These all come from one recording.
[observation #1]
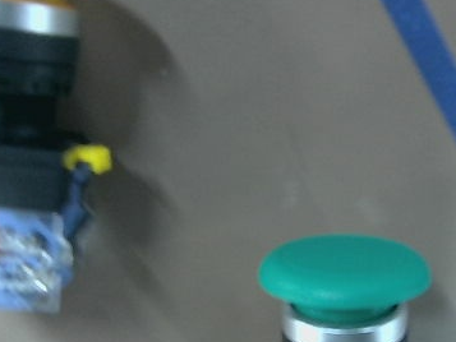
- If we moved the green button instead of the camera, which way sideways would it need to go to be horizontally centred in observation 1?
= left
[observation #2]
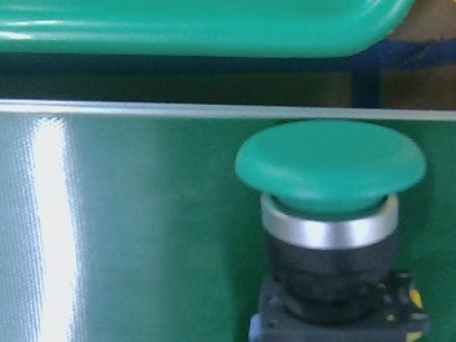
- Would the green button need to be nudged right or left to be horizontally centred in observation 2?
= left
